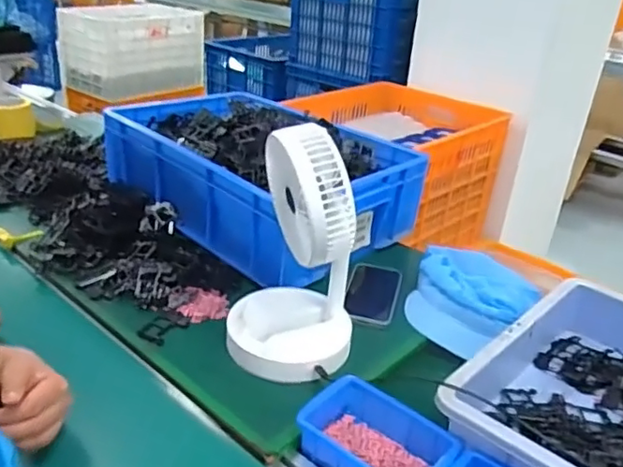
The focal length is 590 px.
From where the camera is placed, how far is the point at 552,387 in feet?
2.450

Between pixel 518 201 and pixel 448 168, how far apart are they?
732 mm

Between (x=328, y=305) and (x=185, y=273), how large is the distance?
22.4 centimetres

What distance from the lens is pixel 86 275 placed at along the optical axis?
0.873 m

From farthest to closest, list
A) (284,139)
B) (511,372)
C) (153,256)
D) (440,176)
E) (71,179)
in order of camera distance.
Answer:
(440,176) → (71,179) → (153,256) → (511,372) → (284,139)

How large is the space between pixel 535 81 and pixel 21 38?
1865mm

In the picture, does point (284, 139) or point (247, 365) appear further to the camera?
point (247, 365)

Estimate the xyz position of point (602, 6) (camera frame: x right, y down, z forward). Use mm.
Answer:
(843, -660, 1735)

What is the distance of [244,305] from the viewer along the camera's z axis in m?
0.800

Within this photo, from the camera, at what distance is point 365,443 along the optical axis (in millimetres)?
644

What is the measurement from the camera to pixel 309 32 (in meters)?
1.965

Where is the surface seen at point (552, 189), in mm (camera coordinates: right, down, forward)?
(843, -155, 2099)

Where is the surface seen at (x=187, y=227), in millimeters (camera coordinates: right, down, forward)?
(-209, -10, 985)

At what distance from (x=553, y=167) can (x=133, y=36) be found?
1910 mm

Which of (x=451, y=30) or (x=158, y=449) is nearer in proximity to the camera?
(x=158, y=449)

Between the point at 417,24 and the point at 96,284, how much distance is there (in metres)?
1.260

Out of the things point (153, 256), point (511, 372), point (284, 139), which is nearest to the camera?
point (284, 139)

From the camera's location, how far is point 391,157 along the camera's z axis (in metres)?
1.024

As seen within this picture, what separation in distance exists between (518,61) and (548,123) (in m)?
0.249

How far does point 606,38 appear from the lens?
1.806 meters

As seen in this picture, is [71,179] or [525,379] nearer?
[525,379]

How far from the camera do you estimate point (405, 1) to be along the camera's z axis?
5.603 ft

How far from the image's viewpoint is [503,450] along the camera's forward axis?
581mm
